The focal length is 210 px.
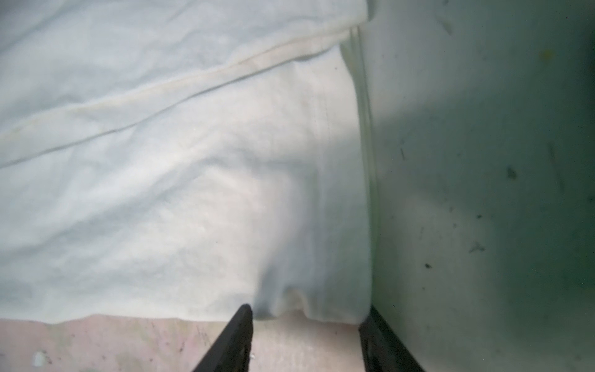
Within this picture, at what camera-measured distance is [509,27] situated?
87 mm

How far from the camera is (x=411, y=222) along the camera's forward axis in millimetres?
95

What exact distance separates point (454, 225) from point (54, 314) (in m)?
0.23

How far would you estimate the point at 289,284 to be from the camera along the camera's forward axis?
0.319ft

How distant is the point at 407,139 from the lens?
9.5 cm

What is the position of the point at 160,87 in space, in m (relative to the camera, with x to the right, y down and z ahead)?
(-0.083, -0.058, 0.122)

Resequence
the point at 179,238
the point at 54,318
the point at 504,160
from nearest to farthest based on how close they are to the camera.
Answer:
the point at 504,160 < the point at 179,238 < the point at 54,318

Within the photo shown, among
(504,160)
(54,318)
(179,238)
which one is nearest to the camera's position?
(504,160)

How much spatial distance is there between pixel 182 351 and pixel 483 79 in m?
0.20

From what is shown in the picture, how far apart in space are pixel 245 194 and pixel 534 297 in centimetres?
12.9

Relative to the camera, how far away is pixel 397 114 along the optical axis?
0.10 m

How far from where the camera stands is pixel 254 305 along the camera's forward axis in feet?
0.34

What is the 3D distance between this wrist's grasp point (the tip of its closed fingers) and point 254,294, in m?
0.03

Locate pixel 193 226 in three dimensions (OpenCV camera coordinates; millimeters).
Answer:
(-57, 16, 109)

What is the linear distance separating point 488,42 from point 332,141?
0.248 feet

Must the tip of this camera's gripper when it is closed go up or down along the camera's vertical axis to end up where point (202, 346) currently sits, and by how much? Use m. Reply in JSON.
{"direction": "down", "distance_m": 0.030}

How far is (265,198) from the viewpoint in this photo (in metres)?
0.10

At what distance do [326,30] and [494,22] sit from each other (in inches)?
2.79

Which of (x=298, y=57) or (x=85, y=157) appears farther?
(x=85, y=157)

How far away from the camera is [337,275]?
0.304ft

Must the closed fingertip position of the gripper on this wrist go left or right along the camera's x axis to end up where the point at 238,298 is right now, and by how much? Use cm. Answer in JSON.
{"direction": "left", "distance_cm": 3.1}

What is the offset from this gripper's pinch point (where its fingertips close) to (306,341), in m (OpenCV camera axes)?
(0.003, 0.019, 0.010)

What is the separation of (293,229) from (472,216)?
0.08 meters

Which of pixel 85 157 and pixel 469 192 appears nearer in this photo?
pixel 469 192

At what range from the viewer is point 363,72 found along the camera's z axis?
9.9 cm

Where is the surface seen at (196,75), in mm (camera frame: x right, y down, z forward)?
(-59, -62, 117)
